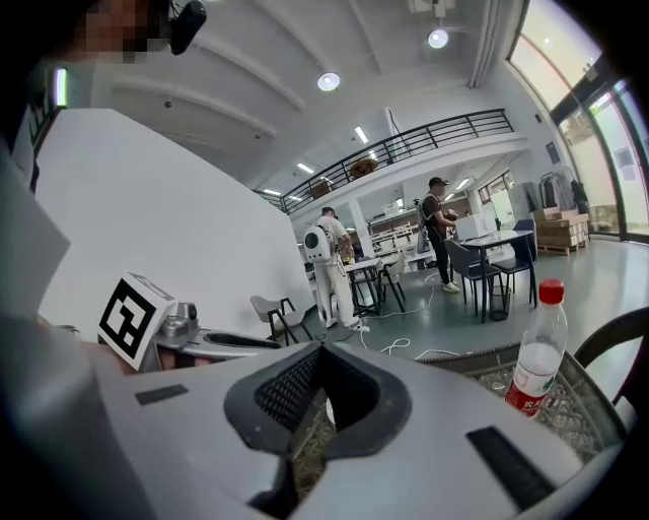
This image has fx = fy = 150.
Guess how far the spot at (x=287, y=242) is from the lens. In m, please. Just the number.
2.734
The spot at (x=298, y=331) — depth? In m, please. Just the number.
2.171
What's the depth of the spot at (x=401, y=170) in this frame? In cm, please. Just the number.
304.8
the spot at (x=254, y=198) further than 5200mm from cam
no
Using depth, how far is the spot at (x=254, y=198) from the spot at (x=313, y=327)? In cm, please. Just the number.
224.0
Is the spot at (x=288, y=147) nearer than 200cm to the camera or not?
no
